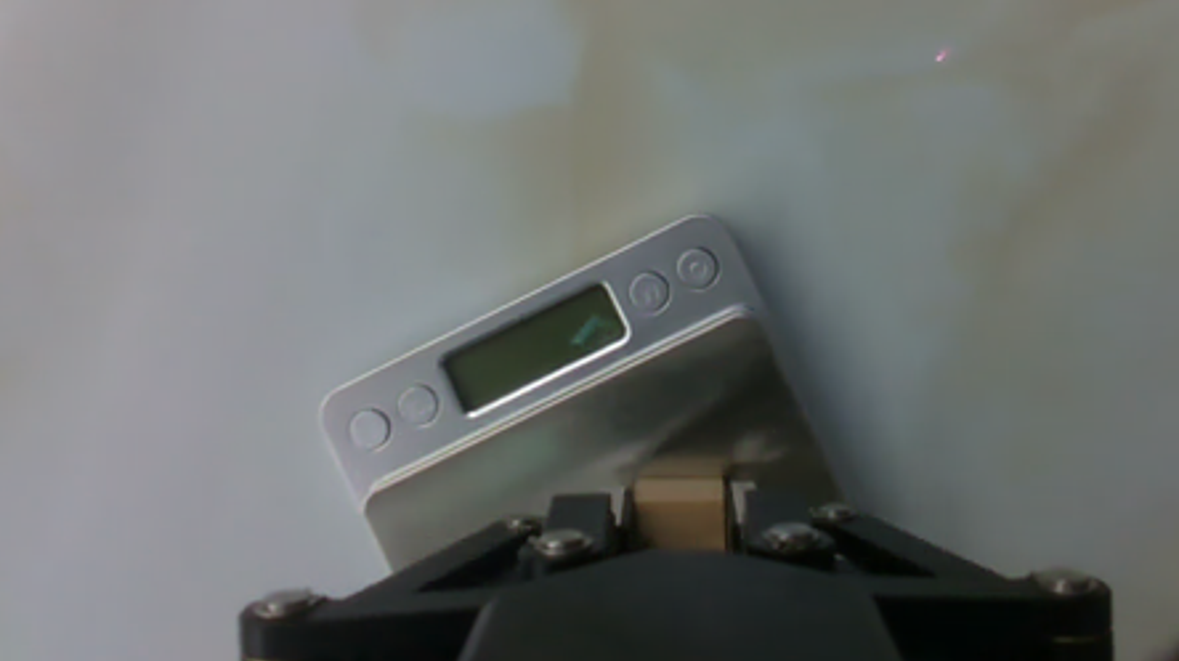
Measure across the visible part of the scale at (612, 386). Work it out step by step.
Physical span ≈ 9.9 cm
Opposite edges: (366, 513), (771, 353)
Span in pixels = √((771 - 366)² + (513 - 353)²) = 435 px
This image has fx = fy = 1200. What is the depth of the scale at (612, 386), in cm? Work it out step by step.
Distance = focal length × physical span / span in pixels = 1200 × 9.9 / 435 = 27.3 cm
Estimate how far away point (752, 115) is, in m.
0.284
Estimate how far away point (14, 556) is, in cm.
29.1
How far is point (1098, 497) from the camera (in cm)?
28.0
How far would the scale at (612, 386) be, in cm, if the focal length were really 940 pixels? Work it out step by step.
Distance = focal length × physical span / span in pixels = 940 × 9.9 / 435 = 21.4 cm
